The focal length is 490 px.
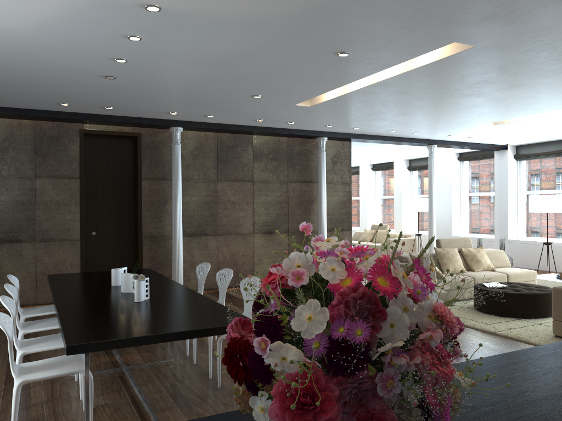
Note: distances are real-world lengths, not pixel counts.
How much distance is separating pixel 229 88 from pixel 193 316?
3.41 metres

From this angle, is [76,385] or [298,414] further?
[76,385]

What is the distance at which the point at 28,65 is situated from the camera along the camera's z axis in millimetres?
5010

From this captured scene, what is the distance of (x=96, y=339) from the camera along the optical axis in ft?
9.60

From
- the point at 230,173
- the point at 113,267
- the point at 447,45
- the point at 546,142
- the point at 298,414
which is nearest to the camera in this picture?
the point at 298,414

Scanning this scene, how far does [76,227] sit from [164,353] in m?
3.73

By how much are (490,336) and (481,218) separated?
8.15 meters

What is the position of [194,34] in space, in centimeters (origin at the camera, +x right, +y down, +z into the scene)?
(-74, -150, 414)

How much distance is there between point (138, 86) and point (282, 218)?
4407 millimetres

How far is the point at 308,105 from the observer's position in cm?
718

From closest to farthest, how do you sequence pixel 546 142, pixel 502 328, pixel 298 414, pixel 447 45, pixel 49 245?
pixel 298 414 → pixel 447 45 → pixel 502 328 → pixel 49 245 → pixel 546 142

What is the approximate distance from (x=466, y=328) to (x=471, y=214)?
8.09 metres

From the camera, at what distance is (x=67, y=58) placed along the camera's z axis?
15.7 ft

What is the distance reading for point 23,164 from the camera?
7.53 meters

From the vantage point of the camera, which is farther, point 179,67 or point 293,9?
point 179,67

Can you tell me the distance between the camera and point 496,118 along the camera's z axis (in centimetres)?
824

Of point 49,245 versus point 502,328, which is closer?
point 502,328

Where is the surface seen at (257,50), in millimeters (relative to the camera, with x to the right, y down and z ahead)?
(-225, -1510, 4593)

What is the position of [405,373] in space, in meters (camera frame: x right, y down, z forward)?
(0.24, 0.31, 0.92)

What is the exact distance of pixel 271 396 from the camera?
0.95 m

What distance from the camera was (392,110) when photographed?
7.51m

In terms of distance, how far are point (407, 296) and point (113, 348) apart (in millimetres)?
2350

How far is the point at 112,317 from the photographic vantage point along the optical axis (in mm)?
3514
